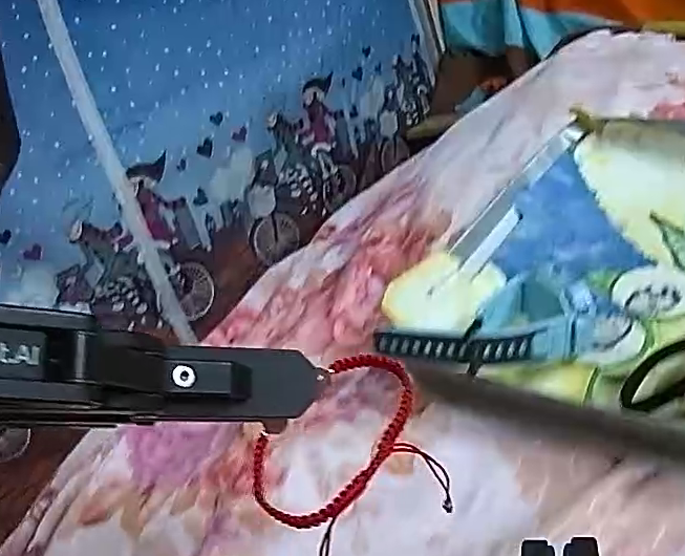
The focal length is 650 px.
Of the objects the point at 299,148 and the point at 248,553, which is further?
the point at 299,148

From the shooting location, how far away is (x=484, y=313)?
1.046ft

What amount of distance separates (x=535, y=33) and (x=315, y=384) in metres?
1.286

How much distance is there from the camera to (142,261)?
3.164 ft

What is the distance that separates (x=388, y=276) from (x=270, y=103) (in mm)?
688

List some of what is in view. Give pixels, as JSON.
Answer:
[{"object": "bracelet", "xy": [330, 447]}]

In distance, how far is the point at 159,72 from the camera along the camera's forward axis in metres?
0.959

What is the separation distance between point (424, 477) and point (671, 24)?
39.90 inches

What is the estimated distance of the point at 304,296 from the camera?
54.8 centimetres

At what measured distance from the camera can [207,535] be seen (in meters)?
0.312

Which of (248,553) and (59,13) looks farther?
(59,13)

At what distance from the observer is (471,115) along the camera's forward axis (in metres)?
0.726

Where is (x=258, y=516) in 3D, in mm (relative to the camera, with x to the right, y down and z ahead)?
(-47, 117, 311)

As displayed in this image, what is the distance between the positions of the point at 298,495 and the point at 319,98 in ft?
3.119

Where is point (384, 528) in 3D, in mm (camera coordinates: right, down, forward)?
(17, 120, 296)

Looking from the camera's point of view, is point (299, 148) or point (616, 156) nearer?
point (616, 156)

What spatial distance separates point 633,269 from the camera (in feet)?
1.182

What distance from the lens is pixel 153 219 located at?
0.966m
